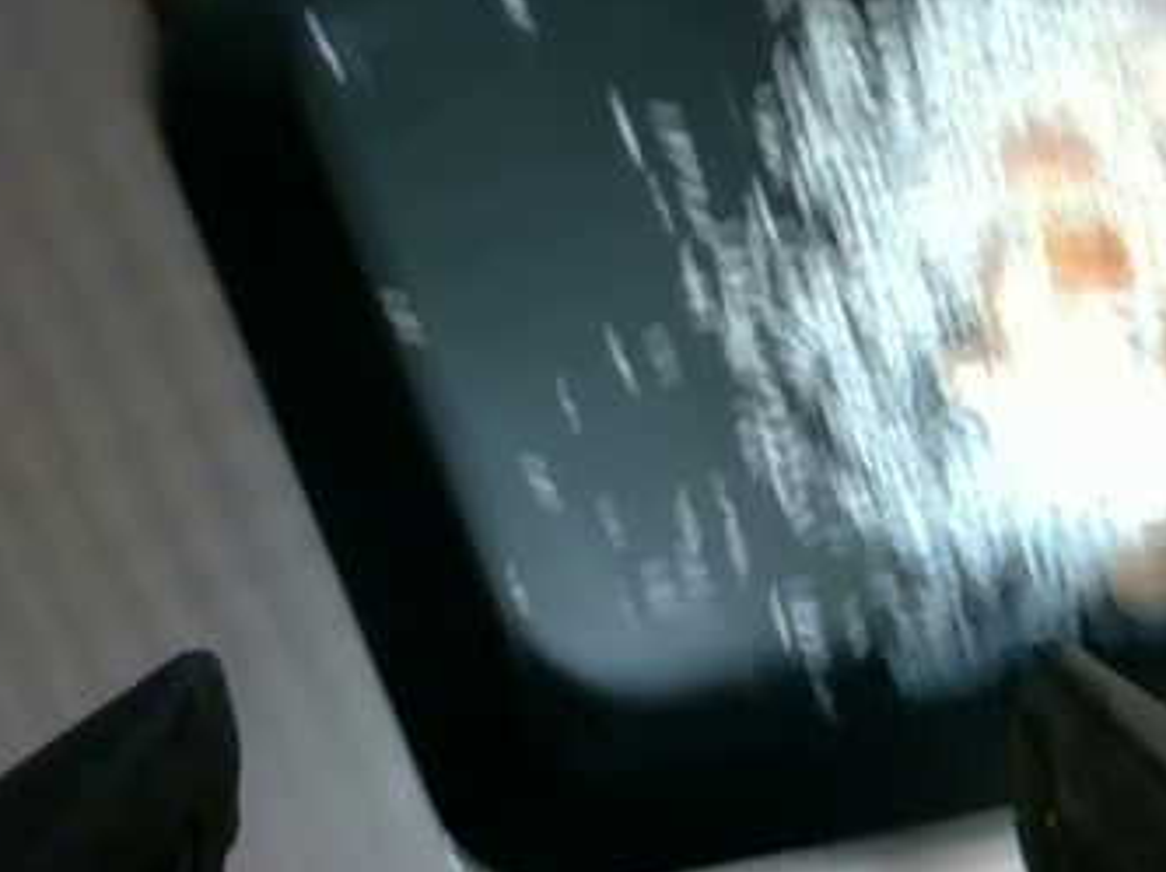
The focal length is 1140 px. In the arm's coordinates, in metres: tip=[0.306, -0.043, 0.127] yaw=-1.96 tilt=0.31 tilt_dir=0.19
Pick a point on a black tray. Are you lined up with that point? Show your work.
Black tray: at (632, 754)
Spot straight below the gripper: (724, 393)
Offset right in the picture: about -0.019 m
Offset up in the picture: about -0.081 m
Picture right, in the arm's axes = (cos(yaw), sin(yaw)) = (cos(-1.96), sin(-1.96)) = (-0.379, -0.925)
Picture up, in the arm's axes = (-sin(yaw), cos(yaw)) = (0.925, -0.379)
Move = offset right * picture right + offset up * picture up = -0.019 * (-0.379, -0.925) + (-0.081) * (0.925, -0.379) = (-0.068, 0.048) m
Target = tip + move = (0.306, -0.043) + (-0.068, 0.048) = (0.238, 0.005) m
Distance to move = sqrt((-0.068)^2 + 0.048^2) = 0.083 m
Lined up (within 0.02 m)? 0.083 >= 0.02, so no
